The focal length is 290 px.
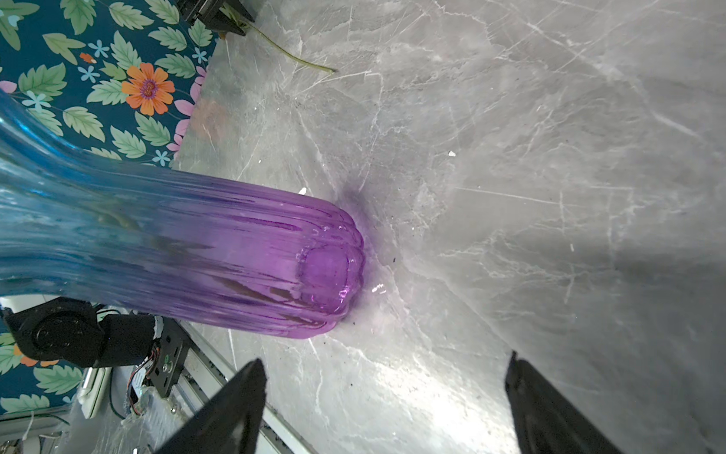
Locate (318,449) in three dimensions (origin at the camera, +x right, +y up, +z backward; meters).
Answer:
(-0.034, -0.159, -0.236)

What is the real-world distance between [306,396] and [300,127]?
27.1 cm

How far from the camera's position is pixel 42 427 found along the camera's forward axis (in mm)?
639

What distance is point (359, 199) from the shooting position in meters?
0.27

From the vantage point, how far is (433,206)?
21.7 cm

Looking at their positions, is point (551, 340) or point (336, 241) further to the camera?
point (336, 241)

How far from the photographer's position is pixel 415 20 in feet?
0.90

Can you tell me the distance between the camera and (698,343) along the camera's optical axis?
0.12m

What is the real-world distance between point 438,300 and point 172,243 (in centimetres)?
16.5

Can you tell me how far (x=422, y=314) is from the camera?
0.668ft

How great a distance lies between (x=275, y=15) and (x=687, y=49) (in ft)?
1.79

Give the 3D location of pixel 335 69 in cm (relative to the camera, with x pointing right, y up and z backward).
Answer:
(-3.1, 17.6, -34.2)

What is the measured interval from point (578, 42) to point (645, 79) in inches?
1.83

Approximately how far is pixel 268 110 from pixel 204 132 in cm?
23.3

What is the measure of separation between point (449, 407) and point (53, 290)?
0.705ft

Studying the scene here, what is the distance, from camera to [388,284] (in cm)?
22.8

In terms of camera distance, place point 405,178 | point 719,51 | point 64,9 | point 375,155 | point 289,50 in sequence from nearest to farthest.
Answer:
point 719,51 → point 405,178 → point 375,155 → point 289,50 → point 64,9

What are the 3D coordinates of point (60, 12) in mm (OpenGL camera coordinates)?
(-565, 374, -558)

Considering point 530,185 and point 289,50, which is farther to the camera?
point 289,50

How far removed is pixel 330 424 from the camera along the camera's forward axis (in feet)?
0.77

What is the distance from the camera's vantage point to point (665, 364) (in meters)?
0.12

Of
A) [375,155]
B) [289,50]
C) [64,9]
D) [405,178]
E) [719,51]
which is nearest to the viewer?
[719,51]
